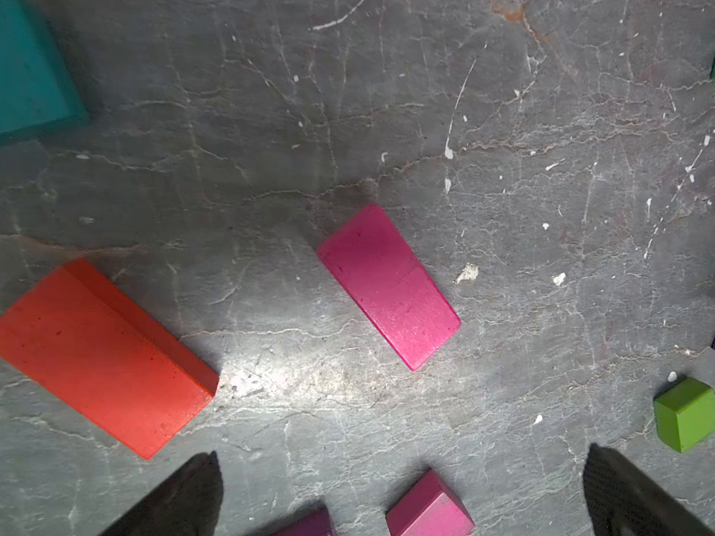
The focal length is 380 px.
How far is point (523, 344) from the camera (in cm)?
19.1
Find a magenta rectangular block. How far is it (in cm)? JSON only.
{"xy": [429, 524], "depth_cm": 17.3}
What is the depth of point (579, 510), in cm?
22.7
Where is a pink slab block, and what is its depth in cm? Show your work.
Pixel: (365, 254)
Endpoints: (344, 225), (441, 344)
Span in the image = sqrt((441 - 344)^2 + (344 - 225)^2) = 154 px
Actual span: about 6.0 cm
Depth = focal length * actual span / span in the image = 380 * 6.0 / 154 = 14.8 cm
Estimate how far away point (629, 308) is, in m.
0.210
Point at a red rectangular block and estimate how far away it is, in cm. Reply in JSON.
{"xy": [77, 337], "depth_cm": 11.7}
